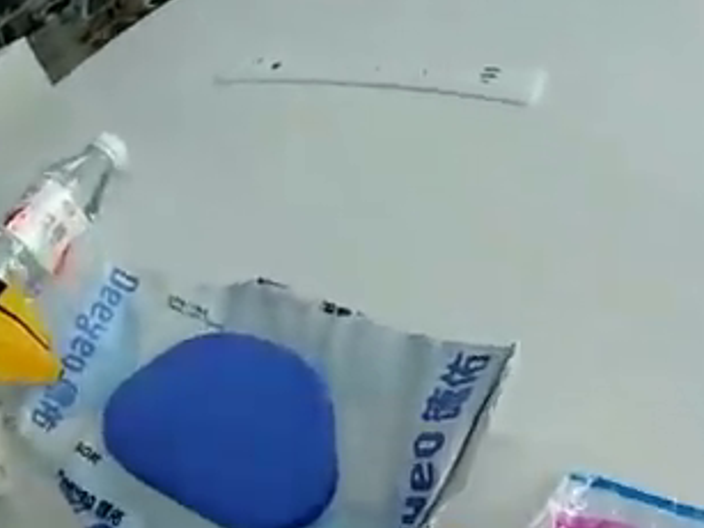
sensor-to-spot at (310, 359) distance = 18 cm.
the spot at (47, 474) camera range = 20 cm.
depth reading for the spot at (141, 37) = 68 cm.
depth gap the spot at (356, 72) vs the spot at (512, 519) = 24 cm.
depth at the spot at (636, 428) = 16 cm.
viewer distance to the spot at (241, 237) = 28 cm.
